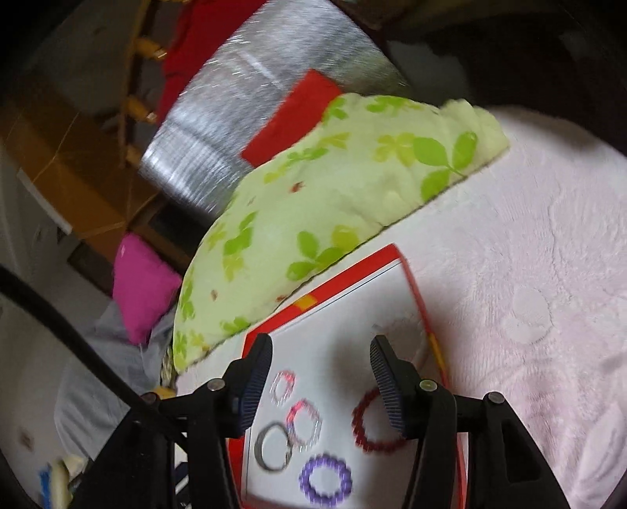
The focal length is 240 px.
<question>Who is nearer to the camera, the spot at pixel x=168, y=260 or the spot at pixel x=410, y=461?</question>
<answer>The spot at pixel x=410, y=461</answer>
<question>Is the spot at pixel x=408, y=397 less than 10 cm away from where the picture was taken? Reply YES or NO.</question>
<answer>YES</answer>
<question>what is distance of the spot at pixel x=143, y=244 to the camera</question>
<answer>About 77.9 cm</answer>
